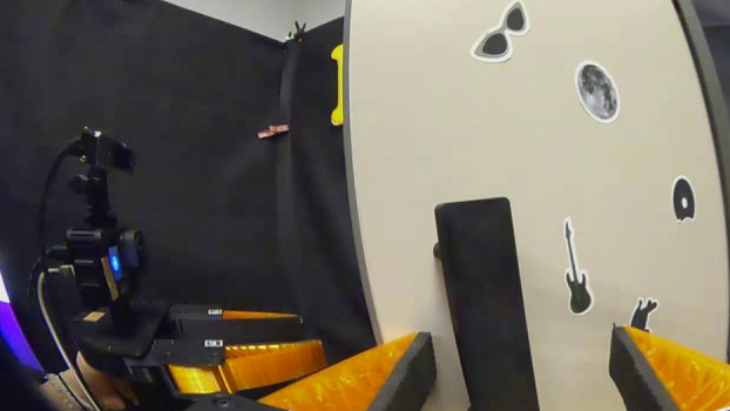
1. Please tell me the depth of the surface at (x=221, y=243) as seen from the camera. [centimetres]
About 69.5 cm
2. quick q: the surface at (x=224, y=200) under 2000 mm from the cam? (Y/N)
Y
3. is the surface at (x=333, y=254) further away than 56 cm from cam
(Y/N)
Y
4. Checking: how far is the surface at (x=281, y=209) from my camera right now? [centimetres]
About 84.2 cm
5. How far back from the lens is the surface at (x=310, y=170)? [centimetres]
About 82.7 cm
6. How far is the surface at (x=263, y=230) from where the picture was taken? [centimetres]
About 82.9 cm
